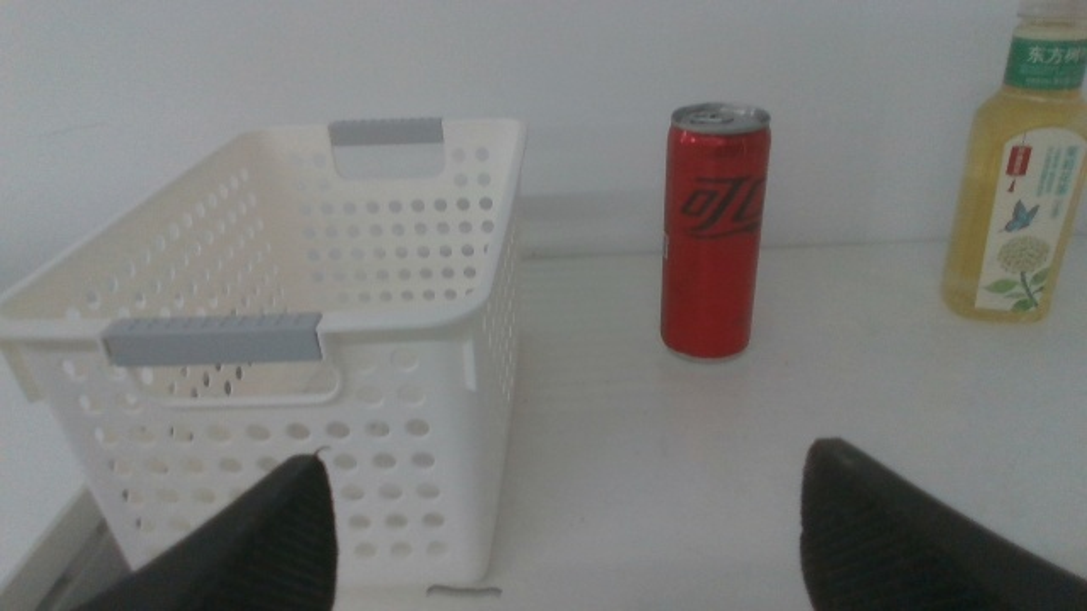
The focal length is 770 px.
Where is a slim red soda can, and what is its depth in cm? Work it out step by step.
Position in the image: (717, 233)
Opposite edges: (696, 356), (723, 105)
Size in pixels = sqrt((723 - 696)**2 + (356 - 105)**2) = 252 px
Real size ~ 15.1 cm
Depth = focal length * real size / size in pixels = 770 * 15.1 / 252 = 46.1 cm
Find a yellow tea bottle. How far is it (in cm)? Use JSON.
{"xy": [1019, 170], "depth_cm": 45.2}
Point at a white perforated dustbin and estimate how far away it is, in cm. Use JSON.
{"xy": [408, 340], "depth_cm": 24.9}
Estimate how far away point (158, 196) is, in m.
0.36
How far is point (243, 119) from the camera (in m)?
0.58
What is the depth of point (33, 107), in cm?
58.1
